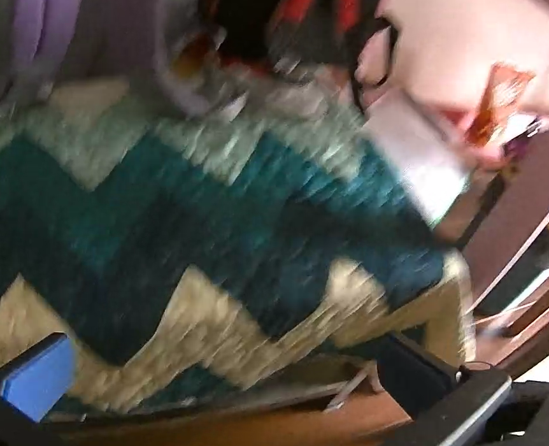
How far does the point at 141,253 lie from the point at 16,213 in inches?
5.11

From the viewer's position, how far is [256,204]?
492 mm

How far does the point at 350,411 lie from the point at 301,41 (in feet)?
1.971

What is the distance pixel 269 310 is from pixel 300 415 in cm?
41.1

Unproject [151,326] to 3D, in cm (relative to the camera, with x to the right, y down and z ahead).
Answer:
(-9.8, 8.4, 37.0)

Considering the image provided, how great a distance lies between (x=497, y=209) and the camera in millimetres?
553

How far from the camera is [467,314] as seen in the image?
0.549 m

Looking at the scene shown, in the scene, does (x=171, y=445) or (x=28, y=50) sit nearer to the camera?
(x=28, y=50)

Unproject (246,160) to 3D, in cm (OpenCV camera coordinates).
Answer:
(-3.2, -7.1, 53.7)

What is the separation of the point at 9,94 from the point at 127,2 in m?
0.160

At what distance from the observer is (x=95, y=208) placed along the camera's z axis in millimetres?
434

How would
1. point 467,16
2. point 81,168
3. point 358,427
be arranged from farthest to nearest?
point 467,16 > point 358,427 > point 81,168

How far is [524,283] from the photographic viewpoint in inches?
35.99

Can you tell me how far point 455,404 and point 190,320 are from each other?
32.3cm

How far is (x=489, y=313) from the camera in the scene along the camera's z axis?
1015mm

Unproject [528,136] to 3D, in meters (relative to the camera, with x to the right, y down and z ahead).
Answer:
(0.564, -0.188, 0.936)

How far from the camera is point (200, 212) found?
18.27 inches

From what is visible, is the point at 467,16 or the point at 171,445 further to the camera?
the point at 467,16

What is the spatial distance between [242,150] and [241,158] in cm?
1.5

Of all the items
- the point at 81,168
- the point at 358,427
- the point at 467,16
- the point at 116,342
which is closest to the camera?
the point at 116,342

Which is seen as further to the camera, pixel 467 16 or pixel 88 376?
pixel 467 16

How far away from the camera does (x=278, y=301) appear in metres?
0.417

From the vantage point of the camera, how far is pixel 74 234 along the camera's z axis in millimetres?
406
